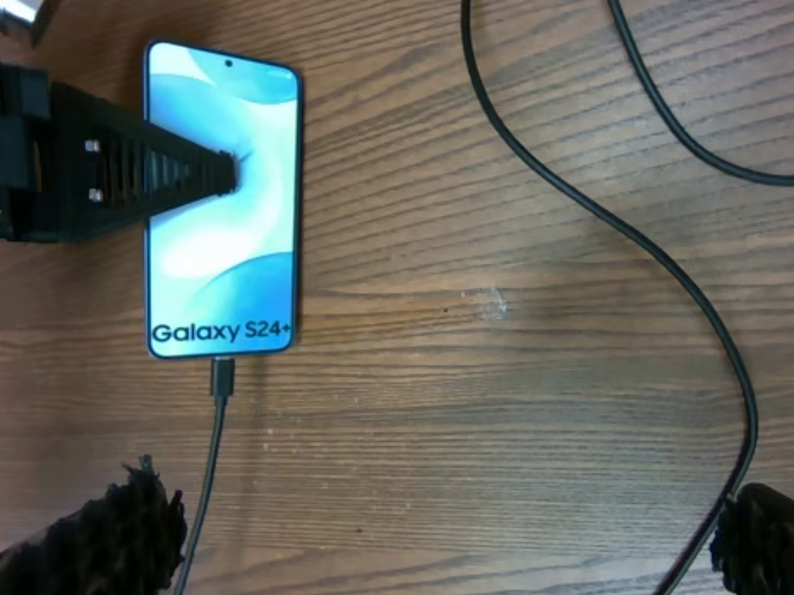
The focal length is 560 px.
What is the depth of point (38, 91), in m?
0.21
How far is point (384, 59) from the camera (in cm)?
29.6
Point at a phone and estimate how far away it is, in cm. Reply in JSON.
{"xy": [222, 96], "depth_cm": 29.0}
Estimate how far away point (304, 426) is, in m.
0.34
